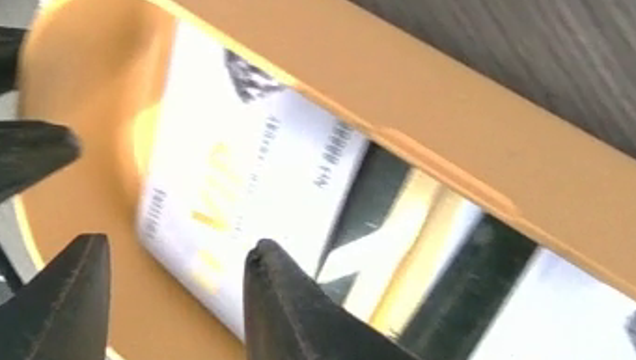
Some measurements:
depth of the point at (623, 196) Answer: 13.7 cm.
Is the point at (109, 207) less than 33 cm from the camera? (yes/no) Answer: Yes.
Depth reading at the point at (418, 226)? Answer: 16.8 cm.
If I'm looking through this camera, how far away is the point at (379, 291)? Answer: 17.9 cm.
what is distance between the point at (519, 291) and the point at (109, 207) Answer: 10.4 cm.
